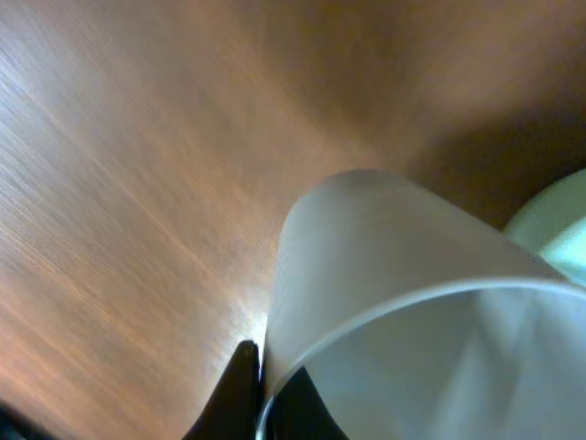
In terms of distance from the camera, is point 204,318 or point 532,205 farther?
point 204,318

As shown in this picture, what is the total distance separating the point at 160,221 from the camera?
0.665ft

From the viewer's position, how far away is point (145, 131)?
181mm

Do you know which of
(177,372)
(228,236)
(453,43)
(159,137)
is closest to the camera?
(453,43)

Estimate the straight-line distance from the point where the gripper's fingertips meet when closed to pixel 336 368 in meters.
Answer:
0.048

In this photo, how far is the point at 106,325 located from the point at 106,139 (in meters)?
0.119

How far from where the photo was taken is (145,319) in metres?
0.233

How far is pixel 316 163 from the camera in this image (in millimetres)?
184

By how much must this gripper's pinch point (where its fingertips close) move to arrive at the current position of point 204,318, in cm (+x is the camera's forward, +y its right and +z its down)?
(13.5, -4.6, 2.4)

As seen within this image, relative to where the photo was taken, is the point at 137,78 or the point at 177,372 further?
the point at 177,372

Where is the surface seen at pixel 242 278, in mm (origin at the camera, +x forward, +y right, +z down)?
(215, -28, 32)

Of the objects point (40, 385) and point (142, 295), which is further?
point (40, 385)

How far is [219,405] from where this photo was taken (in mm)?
63

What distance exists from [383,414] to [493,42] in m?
0.144

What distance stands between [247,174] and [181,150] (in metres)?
0.033

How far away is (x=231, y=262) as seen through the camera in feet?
0.693

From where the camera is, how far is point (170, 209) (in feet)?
0.653

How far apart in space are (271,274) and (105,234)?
9.2cm

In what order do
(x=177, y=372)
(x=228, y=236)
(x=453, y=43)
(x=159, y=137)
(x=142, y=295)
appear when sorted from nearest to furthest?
(x=453, y=43) < (x=159, y=137) < (x=228, y=236) < (x=142, y=295) < (x=177, y=372)

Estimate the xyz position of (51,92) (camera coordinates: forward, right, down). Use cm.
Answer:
(17.5, -11.1, -5.9)

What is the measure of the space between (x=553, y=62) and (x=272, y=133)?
115 mm

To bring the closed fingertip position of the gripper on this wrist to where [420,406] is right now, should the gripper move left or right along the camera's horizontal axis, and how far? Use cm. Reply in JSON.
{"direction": "right", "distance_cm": 4.7}

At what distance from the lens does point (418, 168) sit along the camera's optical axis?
0.183 m

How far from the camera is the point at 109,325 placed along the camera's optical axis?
23.8 centimetres

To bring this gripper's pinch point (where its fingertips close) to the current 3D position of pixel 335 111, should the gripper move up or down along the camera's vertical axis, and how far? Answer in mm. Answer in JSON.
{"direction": "up", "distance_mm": 81}

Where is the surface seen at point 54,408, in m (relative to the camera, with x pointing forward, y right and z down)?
(0.277, -0.175, 0.138)

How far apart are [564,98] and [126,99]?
186 millimetres
